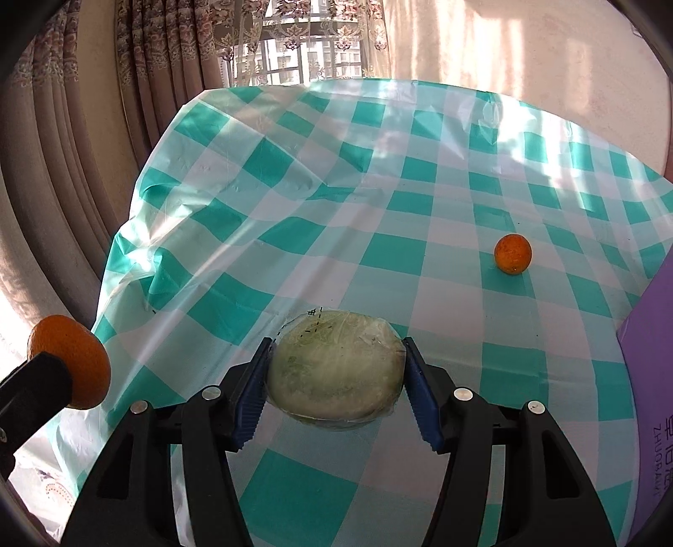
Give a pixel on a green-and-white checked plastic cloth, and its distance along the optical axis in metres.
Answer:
(378, 261), 0.237 metres

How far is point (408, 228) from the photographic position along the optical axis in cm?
27.5

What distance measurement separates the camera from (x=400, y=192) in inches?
13.55

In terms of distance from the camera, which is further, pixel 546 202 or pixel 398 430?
pixel 546 202

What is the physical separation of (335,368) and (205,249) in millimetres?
235

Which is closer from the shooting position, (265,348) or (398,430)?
(265,348)

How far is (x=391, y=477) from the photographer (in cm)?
10.7

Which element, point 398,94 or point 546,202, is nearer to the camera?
point 546,202

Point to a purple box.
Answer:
(649, 357)

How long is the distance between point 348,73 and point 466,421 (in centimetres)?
147.9

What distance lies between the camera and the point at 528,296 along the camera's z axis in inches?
7.33

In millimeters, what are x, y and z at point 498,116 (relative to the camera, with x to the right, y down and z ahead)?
(295, -299, 339)

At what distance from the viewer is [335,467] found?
0.376 ft

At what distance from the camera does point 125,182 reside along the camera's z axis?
56.4cm

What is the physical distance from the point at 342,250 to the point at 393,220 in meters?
0.081

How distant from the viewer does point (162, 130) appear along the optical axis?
2.006 feet

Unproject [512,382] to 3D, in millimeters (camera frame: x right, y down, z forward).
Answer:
(117, 69, 135)

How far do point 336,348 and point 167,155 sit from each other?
30.9 cm

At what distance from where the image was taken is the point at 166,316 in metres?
0.188
